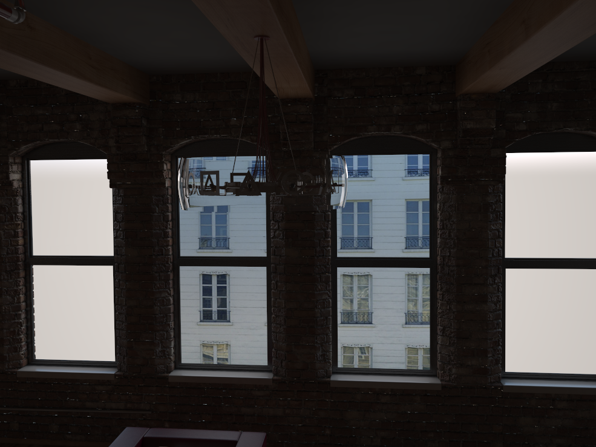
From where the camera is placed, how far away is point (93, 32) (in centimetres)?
332

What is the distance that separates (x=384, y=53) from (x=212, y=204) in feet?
7.70

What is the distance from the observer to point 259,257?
4.95m

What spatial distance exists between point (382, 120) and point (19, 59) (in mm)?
2769

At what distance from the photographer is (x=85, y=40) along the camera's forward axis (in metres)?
3.52

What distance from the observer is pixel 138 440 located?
3.90 metres

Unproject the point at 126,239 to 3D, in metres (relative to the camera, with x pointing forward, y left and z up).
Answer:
(4.87, 1.56, -0.15)

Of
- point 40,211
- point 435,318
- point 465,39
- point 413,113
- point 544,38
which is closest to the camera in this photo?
point 544,38

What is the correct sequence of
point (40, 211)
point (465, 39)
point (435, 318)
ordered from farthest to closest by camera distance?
point (40, 211)
point (435, 318)
point (465, 39)

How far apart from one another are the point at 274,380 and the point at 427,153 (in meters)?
2.43

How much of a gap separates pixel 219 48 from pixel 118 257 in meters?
2.24

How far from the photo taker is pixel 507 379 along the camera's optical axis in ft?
15.6

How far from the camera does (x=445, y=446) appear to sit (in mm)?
4723

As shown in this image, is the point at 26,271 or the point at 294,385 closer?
the point at 294,385

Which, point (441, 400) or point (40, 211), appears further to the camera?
point (40, 211)

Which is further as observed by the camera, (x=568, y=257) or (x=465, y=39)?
(x=568, y=257)

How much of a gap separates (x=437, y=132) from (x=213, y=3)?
288 centimetres

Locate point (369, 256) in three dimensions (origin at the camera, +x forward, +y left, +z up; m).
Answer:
(4.85, -0.64, -0.29)

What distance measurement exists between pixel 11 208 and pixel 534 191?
4.75 meters

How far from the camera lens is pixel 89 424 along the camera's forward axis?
198 inches

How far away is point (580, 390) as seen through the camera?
4567 millimetres

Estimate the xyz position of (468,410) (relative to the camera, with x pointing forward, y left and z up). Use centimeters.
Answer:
(468, -146, -160)

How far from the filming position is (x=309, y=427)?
4.83 metres
